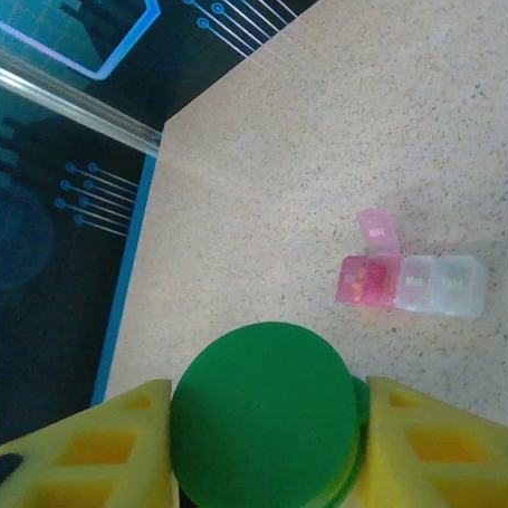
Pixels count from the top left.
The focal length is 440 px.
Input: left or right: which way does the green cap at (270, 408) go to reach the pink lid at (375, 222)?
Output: right
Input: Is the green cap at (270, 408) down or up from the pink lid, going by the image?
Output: down
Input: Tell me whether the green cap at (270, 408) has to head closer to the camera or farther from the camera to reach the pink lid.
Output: farther
